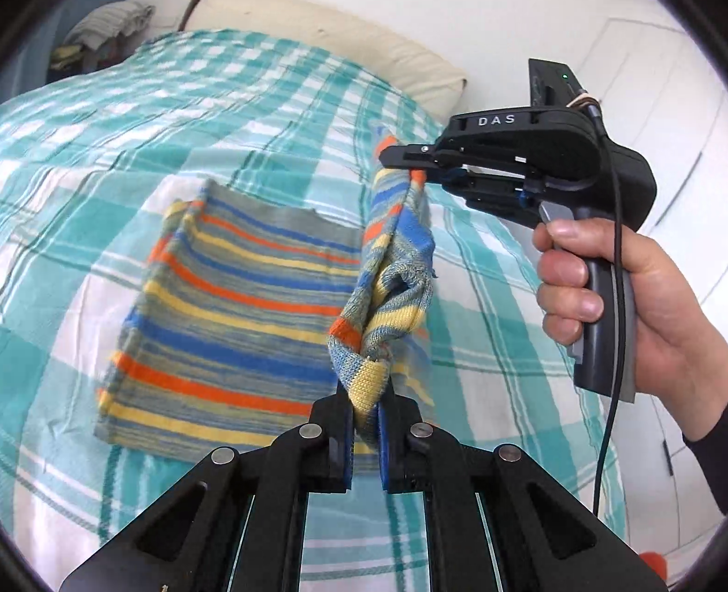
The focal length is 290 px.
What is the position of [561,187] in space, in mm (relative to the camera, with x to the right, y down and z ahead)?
(106, -58, 119)

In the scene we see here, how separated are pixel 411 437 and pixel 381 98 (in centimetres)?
137.5

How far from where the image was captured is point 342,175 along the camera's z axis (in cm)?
42.4

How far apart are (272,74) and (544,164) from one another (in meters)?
1.204

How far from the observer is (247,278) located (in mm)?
230

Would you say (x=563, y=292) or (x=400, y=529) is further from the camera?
(x=400, y=529)

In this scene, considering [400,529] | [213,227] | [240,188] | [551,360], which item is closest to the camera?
[400,529]

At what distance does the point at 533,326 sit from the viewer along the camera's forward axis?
1.330 ft

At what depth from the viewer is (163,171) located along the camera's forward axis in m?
0.264

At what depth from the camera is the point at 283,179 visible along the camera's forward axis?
34.9 cm

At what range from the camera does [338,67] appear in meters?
1.028

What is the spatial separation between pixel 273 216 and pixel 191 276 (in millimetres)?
127

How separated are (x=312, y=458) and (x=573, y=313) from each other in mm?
136

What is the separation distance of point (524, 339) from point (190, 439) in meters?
0.415

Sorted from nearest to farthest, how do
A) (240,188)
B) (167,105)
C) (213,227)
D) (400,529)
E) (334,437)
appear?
(334,437)
(400,529)
(213,227)
(240,188)
(167,105)

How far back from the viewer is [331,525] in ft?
0.430

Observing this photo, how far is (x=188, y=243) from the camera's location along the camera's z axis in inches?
8.50

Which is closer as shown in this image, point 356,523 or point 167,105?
point 356,523

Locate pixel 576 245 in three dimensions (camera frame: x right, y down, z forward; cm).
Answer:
(10.9, -2.6, 11.6)

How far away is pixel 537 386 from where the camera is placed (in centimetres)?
31.6

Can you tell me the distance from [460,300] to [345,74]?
1.246 m

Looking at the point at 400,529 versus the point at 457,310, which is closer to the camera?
the point at 400,529

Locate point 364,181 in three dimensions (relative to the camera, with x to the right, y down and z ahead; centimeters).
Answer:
(0.1, -19.3, 45.3)
